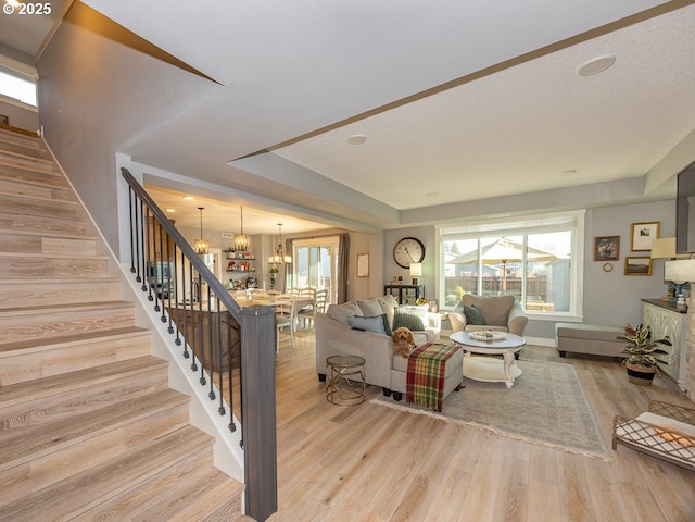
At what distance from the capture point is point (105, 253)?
258 centimetres

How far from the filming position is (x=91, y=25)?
2.69m

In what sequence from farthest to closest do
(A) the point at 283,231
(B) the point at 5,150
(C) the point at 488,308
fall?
(A) the point at 283,231, (C) the point at 488,308, (B) the point at 5,150

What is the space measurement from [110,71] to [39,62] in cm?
237

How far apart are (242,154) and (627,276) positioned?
5761mm

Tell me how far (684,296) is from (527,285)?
208cm

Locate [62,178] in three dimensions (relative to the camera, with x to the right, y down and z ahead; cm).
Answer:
(-293, -84, 315)

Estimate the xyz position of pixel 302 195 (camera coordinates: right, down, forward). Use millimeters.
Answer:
(-573, -835, 3895)

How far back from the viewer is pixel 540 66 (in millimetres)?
1888

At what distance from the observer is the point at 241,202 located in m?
3.91

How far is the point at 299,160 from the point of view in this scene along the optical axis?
3.52m

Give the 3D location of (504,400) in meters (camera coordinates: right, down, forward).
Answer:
(1.63, 1.45, 3.19)

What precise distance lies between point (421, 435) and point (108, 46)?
4.13 m

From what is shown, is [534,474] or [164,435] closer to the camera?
[164,435]

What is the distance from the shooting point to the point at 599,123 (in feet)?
8.59

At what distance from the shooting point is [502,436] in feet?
8.36

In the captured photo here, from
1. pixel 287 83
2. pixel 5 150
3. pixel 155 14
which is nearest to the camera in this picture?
pixel 155 14

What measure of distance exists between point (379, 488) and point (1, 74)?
7.28m

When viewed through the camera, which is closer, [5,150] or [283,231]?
[5,150]

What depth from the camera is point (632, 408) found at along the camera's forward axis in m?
3.01

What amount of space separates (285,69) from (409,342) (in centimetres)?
277

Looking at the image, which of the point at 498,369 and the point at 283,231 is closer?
the point at 498,369

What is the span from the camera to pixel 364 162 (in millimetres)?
3576
